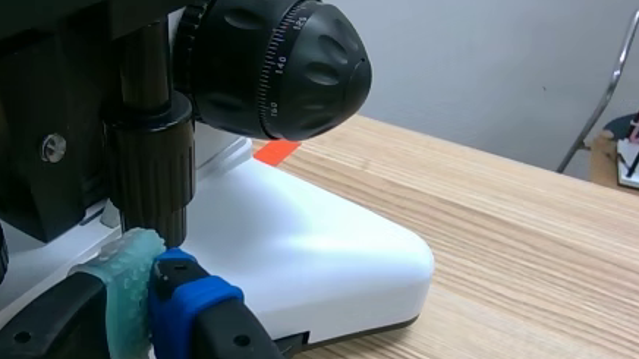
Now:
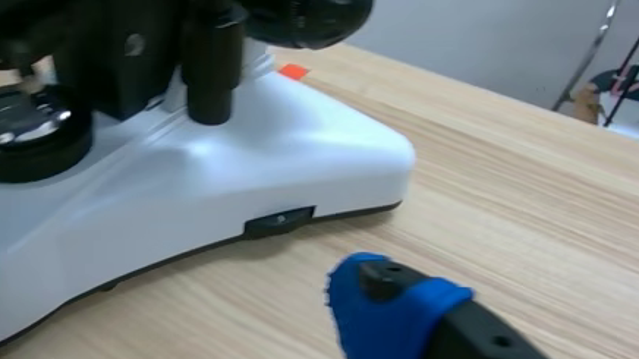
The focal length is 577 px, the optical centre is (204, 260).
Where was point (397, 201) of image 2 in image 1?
[414, 316]
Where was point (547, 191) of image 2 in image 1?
[598, 288]
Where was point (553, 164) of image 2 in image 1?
[600, 251]
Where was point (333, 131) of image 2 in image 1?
[325, 234]
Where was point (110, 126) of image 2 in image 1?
[29, 251]
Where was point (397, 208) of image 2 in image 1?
[414, 323]
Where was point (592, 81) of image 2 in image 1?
[607, 127]
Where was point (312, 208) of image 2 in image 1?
[306, 335]
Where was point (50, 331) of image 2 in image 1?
out of view
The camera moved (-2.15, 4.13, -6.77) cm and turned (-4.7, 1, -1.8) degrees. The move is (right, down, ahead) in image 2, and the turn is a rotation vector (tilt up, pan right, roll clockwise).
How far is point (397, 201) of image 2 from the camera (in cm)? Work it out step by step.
Match in image 1: (414, 316)
Lens distortion: small
Without the rotation = (414, 316) rotated by (4.7, -1, 1.8) degrees = (401, 275)
Disparity in y = 275 - 201 = 74 px
Pixels from centre = 275 - 260 = 15 px
Depth = (focal length * move down - pixels from centre * move ahead) / disparity = (577 * 4.13 - 15 * (-6.77)) / 74 = (2383.01 - (-101.55)) / 74 = 2484.56 / 74 = 33.6 cm
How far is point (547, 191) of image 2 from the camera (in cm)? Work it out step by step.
Match in image 1: (598, 288)
Lens distortion: too large to triangulate
Depth ≈ 36.8 cm
